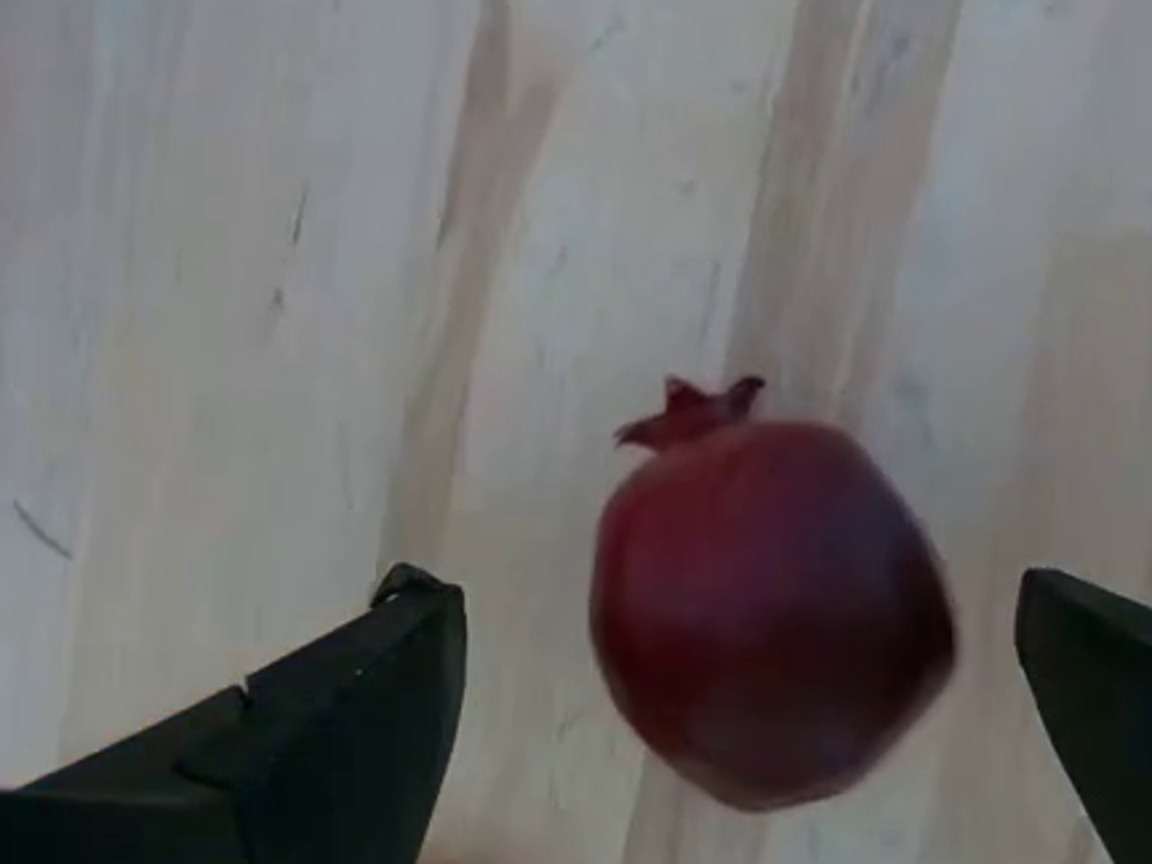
**Question:** What would you say the width of the dark red ball is? Answer in centimetres. Return JSON.
**Answer:** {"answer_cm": 4.2}

